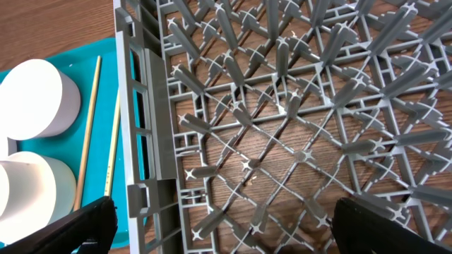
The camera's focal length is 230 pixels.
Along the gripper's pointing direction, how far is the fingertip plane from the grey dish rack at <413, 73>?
~4.9 in
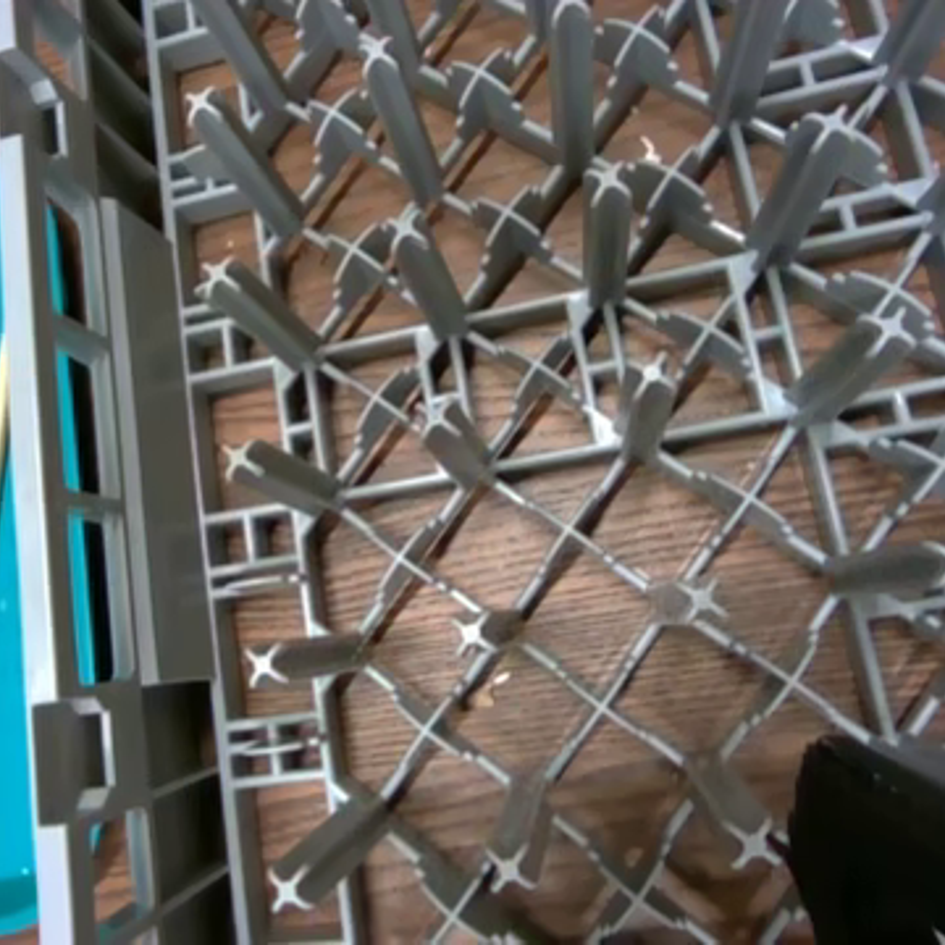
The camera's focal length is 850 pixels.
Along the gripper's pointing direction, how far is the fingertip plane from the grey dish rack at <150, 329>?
~8.4 in
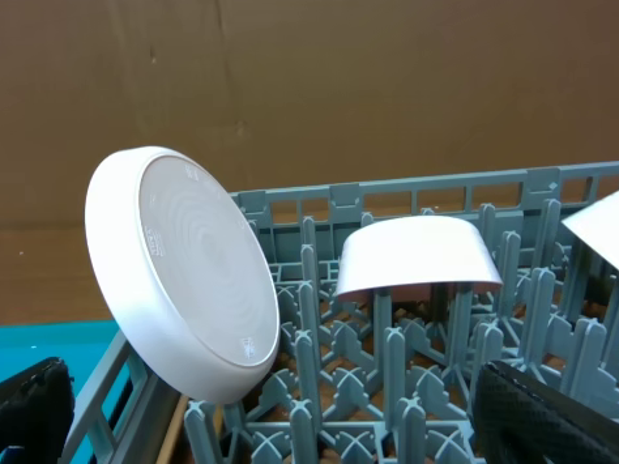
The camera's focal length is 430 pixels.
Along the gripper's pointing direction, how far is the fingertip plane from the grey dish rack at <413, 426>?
~2.7 in
